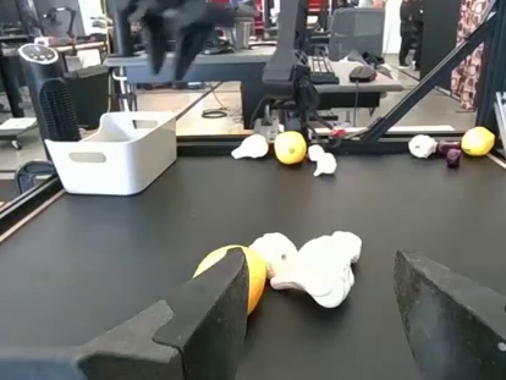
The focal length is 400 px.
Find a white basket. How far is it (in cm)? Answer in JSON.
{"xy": [108, 164], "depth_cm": 58.2}
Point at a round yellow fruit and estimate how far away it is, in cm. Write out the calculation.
Location: (290, 146)
Edges: (276, 150), (306, 144)
Size in pixels = √((306 - 276)² + (150 - 144)²) = 31 px
Actual size ≈ 5.3 cm
Depth = focal length · actual size / size in pixels = 400 · 5.3 / 31 = 68.4 cm
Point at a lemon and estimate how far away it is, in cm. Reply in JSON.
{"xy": [477, 143], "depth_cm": 69.7}
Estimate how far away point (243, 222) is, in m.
0.506
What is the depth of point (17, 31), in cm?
373.5
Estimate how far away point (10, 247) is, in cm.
46.1
